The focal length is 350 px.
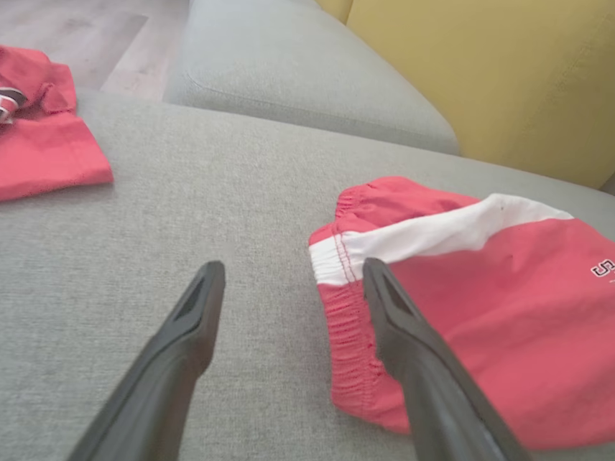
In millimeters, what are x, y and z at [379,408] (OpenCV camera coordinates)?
(31, 78, 151)

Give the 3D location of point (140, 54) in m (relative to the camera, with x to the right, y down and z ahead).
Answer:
(-0.723, -0.766, 1.488)

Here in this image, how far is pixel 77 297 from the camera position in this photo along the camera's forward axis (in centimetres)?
16.7

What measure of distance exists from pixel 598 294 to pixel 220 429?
227 mm

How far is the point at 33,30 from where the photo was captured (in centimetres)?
137.5

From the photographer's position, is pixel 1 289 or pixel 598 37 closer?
pixel 1 289

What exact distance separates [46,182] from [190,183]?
0.294ft

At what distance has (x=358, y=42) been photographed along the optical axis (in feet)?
3.560

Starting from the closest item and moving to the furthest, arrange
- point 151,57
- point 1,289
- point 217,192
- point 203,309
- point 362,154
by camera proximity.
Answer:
point 203,309 < point 1,289 < point 217,192 < point 362,154 < point 151,57

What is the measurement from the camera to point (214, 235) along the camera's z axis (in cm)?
22.4

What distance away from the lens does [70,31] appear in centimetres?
148.1

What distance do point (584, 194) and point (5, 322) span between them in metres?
0.674

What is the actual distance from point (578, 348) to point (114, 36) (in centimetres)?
197.8

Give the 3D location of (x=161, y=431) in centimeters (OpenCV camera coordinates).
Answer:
(-2.5, 3.5, 5.8)

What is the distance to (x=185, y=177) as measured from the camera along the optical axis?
262 millimetres

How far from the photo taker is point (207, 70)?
0.569 metres

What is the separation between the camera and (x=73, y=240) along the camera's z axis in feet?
0.625

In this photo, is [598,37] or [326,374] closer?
[326,374]

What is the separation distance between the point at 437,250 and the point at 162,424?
0.458 ft

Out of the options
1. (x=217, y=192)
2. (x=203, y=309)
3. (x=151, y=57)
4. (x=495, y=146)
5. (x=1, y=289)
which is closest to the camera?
(x=203, y=309)

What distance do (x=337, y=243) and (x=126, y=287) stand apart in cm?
11.4

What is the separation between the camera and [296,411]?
160mm
